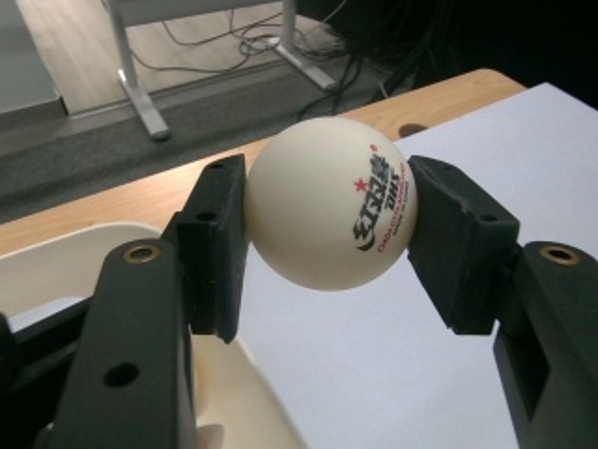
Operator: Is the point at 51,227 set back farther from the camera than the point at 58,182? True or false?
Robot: false
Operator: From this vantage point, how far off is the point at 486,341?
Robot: roughly 32 cm
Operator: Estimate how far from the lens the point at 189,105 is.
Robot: roughly 173 cm
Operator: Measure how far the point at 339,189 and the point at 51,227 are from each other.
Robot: roughly 39 cm
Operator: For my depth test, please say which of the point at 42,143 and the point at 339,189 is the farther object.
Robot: the point at 42,143
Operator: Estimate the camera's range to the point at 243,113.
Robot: roughly 173 cm
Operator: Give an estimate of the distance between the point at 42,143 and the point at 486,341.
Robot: roughly 166 cm
